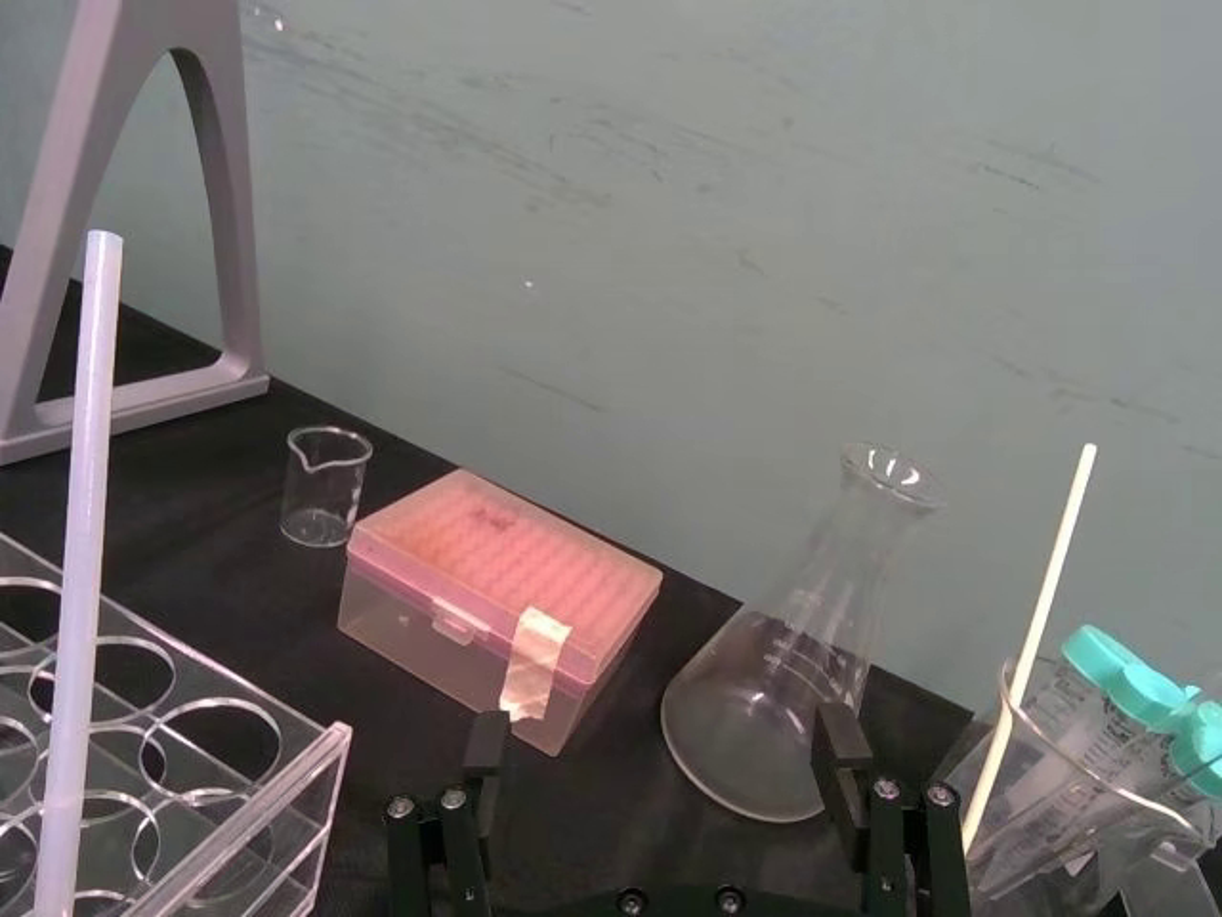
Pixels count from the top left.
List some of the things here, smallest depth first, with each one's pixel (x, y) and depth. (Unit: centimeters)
- small glass beaker: [1066, 854], 25.8 cm
- pink pipette tip box: [480, 593], 28.8 cm
- glass Erlenmeyer flask: [739, 717], 29.8 cm
- gray plastic stand: [113, 46], 30.9 cm
- small glass beaker: [325, 470], 34.5 cm

